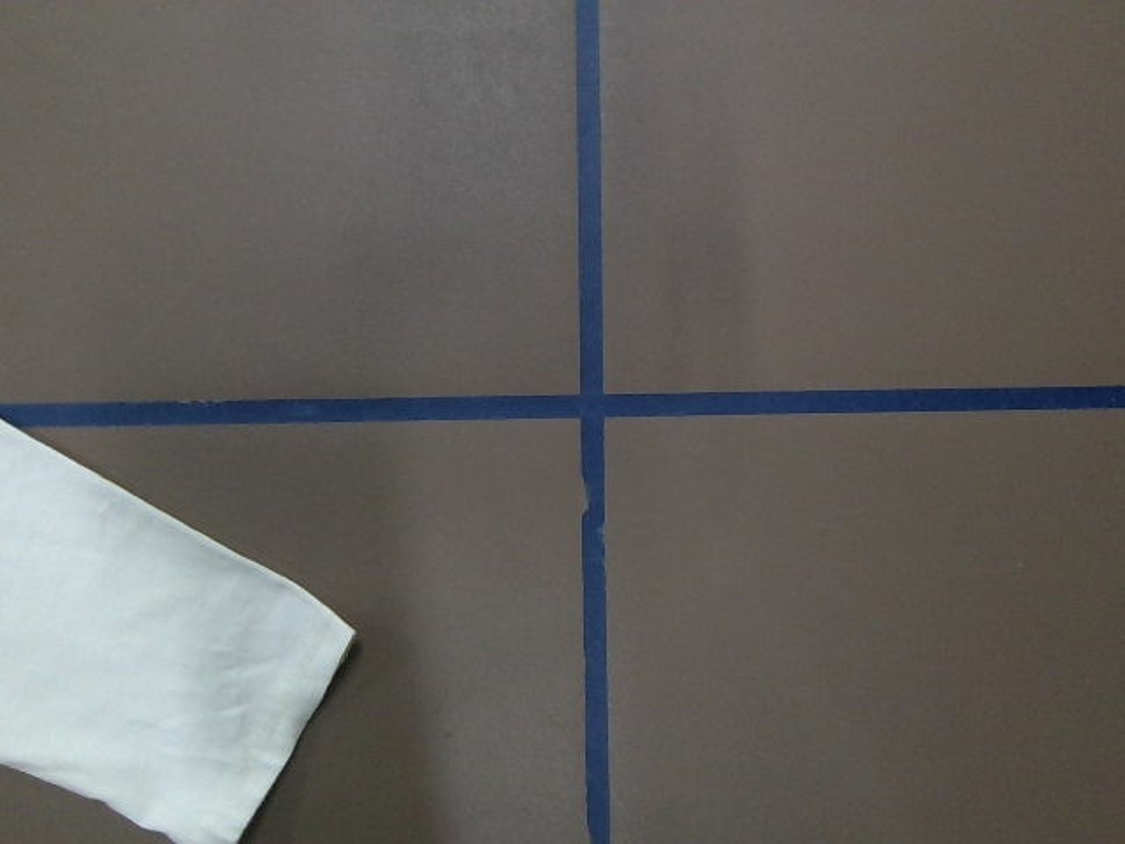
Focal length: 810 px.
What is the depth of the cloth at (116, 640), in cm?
34.0
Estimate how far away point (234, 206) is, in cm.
34.0
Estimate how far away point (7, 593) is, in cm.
33.8
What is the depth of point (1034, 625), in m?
0.36
